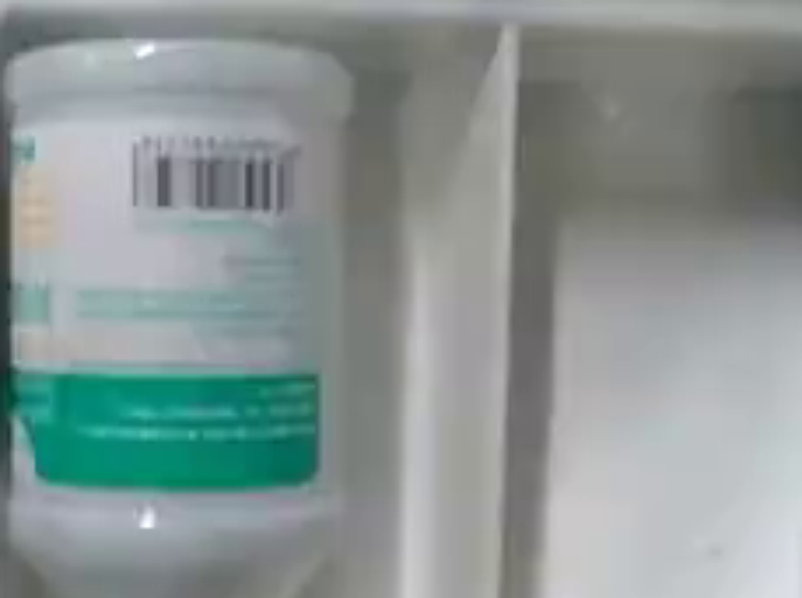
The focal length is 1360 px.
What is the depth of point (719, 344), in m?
0.21
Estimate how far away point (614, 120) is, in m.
0.21
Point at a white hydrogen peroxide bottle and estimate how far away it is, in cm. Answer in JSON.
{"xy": [169, 505], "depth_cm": 16.6}
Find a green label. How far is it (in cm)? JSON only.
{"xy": [99, 431], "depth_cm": 16.6}
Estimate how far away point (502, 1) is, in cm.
17.3
